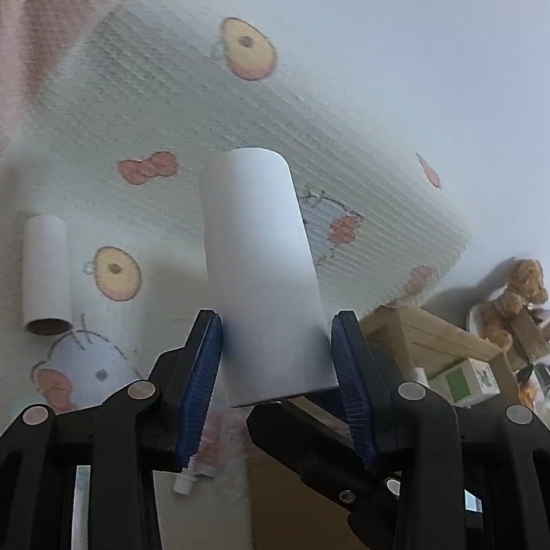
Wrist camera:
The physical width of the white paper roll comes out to 0.04 m.
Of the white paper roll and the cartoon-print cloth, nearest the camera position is the white paper roll.
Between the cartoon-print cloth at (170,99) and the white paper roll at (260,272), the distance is 0.24 m.
